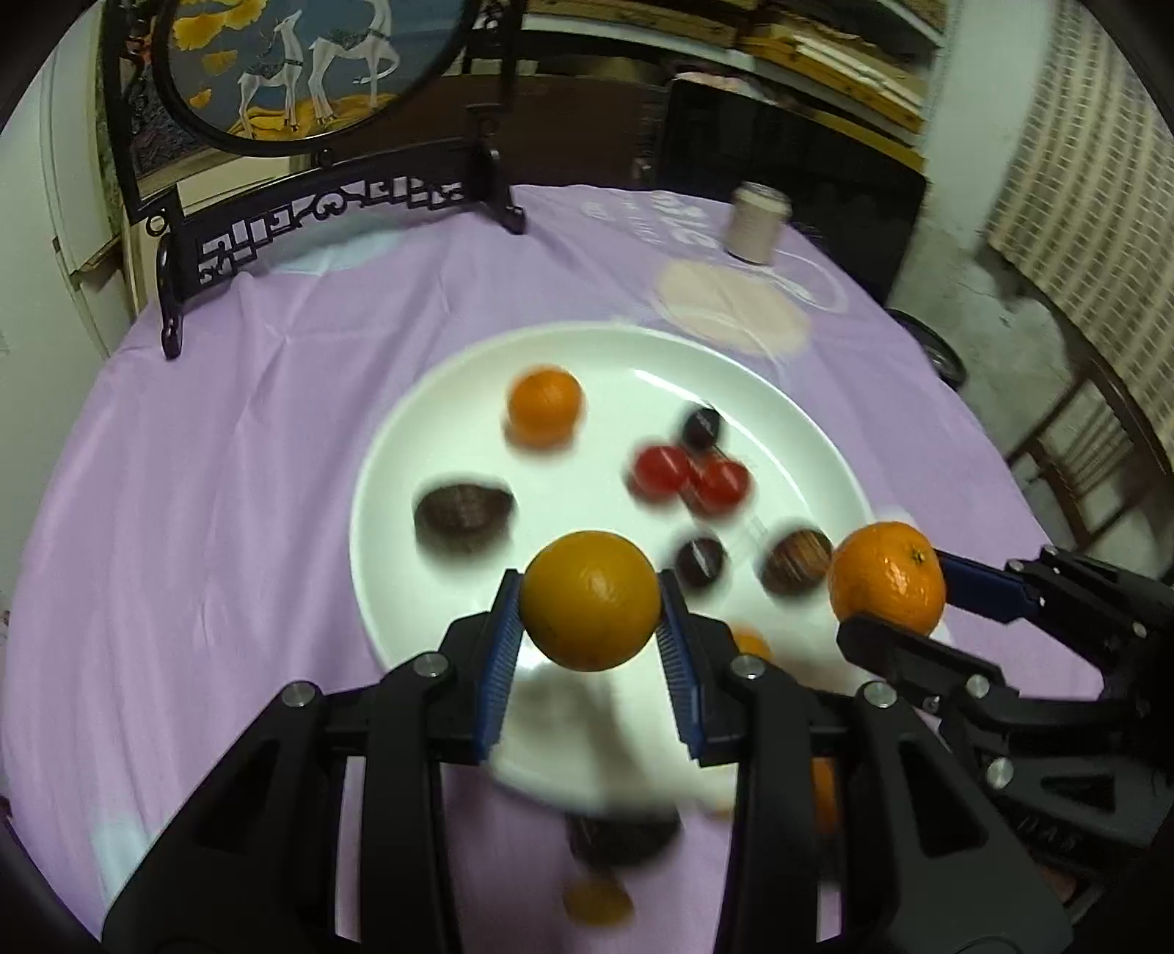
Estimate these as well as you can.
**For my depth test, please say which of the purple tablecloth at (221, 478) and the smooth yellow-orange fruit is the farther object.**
Looks like the purple tablecloth.

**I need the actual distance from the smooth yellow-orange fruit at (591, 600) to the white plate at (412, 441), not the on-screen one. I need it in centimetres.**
Roughly 14.4 centimetres in a straight line.

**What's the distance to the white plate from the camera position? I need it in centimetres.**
Approximately 20.7 centimetres.

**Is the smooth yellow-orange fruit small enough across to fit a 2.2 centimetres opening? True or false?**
false

